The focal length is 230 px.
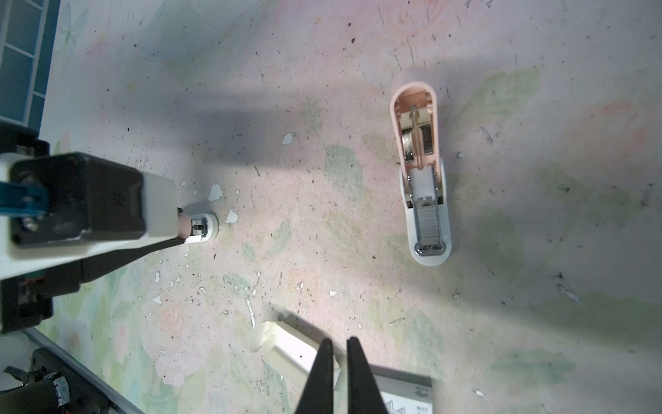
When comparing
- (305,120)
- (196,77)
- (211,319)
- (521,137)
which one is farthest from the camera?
(196,77)

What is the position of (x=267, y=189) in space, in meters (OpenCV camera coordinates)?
(-0.067, -0.024, 0.223)

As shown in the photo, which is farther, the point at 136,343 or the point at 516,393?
the point at 136,343

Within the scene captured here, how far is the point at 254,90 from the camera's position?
238mm

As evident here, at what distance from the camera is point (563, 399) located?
132mm

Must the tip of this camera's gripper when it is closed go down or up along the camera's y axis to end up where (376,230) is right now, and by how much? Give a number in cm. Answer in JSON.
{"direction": "up", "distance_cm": 4.0}

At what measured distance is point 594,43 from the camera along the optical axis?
0.139m

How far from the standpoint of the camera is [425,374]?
0.525ft

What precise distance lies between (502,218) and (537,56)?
0.100 meters

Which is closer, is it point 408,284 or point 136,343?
point 408,284

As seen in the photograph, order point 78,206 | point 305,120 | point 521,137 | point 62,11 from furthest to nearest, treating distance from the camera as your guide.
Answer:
point 62,11 → point 305,120 → point 521,137 → point 78,206

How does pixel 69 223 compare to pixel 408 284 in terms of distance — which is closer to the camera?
pixel 69 223

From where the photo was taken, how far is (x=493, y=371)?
0.478 feet

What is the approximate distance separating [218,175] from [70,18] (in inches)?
18.76

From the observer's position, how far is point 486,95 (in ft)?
0.520

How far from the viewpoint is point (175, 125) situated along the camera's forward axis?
0.283m

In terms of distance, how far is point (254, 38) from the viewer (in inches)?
9.59

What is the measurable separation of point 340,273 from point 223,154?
0.566ft

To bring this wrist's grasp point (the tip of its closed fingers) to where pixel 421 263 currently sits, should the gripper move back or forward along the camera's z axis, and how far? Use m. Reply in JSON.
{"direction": "forward", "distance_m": 0.065}

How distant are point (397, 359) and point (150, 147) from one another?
35.9cm

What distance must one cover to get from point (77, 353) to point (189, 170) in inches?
12.28

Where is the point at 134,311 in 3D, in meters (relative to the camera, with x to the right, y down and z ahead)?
(-0.251, 0.110, 0.288)

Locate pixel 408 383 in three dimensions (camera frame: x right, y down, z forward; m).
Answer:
(0.049, 0.108, 0.161)

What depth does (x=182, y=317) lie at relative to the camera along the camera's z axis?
0.254 meters

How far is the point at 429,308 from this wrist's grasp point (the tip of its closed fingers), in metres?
0.095

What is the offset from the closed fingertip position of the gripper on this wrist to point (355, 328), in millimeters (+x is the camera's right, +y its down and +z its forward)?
(16, 31, 86)

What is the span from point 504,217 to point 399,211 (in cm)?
6.6
